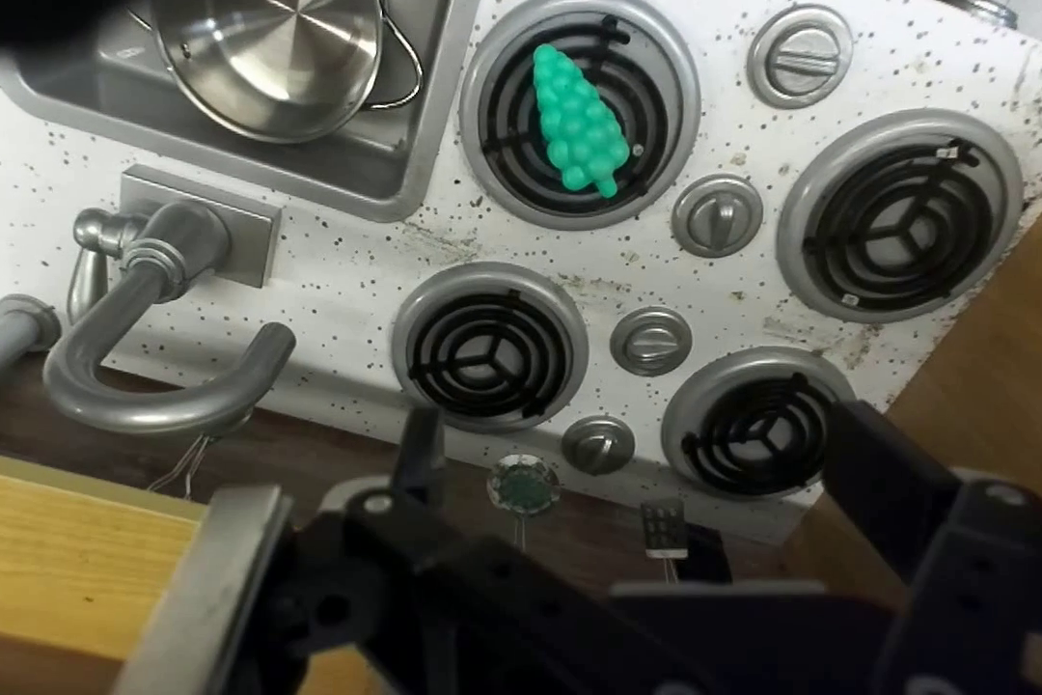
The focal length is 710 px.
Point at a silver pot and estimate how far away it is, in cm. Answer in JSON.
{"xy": [272, 59], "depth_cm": 42.5}
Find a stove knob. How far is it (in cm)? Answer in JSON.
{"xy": [598, 440], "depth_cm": 52.1}
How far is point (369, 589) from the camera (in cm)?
11.3
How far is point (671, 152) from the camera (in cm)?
39.6
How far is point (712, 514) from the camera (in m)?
0.56
